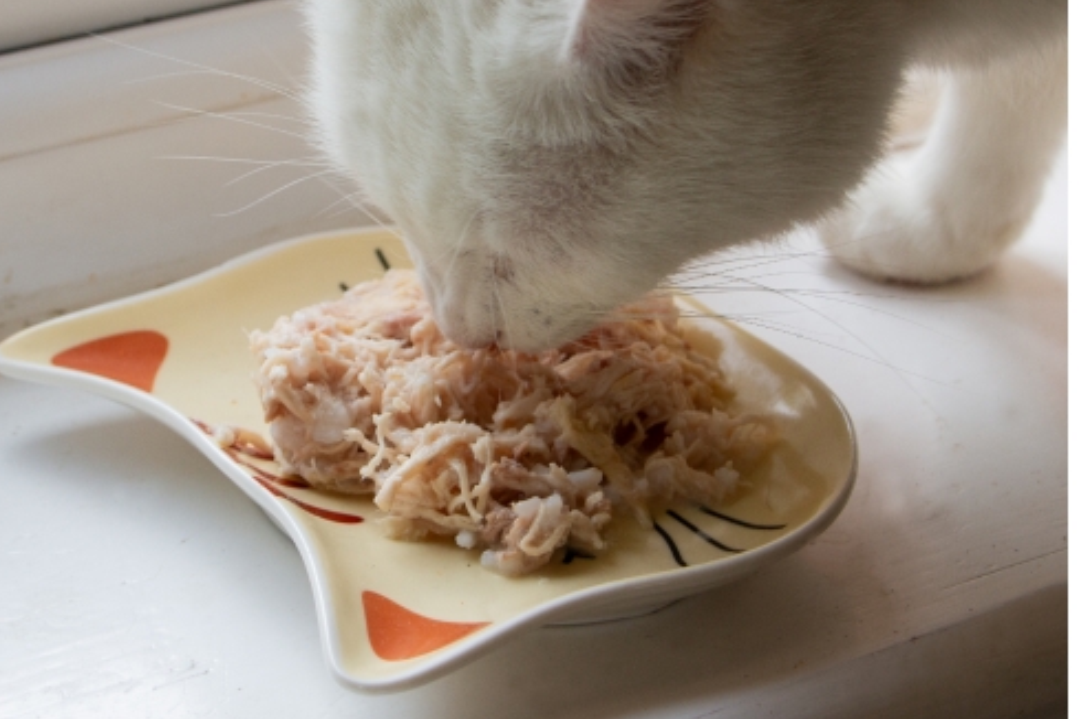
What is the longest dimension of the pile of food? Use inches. 3.9 in, roughly.
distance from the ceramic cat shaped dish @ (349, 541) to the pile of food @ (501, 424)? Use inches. I'd say 1.6 in.
